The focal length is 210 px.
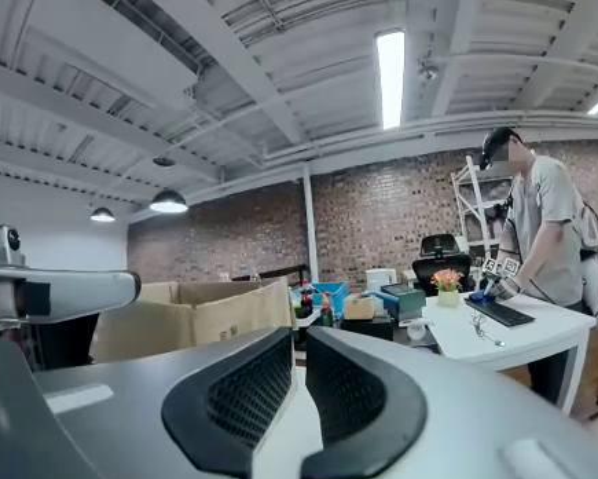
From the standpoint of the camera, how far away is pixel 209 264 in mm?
3842

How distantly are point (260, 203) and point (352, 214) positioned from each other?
1584 millimetres

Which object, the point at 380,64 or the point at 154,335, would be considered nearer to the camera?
the point at 154,335

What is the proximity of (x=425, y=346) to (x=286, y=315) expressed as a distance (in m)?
0.544

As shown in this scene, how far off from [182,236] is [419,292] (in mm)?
4540

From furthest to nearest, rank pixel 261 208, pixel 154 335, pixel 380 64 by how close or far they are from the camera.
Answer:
pixel 261 208
pixel 380 64
pixel 154 335

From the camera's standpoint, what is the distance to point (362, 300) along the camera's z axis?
2.609 feet

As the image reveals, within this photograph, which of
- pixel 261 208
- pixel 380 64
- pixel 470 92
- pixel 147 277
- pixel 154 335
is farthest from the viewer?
pixel 147 277

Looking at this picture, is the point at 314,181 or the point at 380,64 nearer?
the point at 380,64

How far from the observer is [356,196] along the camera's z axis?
2.938 meters

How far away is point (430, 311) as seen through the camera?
3.050 ft

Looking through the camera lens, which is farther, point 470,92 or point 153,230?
point 153,230

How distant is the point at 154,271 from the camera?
14.741 feet

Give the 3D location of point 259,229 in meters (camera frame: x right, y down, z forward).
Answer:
(-0.682, -0.174, 3.502)

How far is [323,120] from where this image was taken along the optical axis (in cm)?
267.9

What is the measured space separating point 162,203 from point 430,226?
11.665 feet

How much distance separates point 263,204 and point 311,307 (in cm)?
280.3

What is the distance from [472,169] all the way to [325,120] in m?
2.013

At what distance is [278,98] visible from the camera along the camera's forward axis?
5.623 ft

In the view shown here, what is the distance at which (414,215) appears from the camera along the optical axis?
2.647 meters

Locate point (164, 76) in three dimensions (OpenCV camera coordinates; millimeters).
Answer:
(-1132, -1344, 1251)

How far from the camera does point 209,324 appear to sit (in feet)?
0.762

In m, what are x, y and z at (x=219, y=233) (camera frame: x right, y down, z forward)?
(-1.520, -0.108, 3.809)
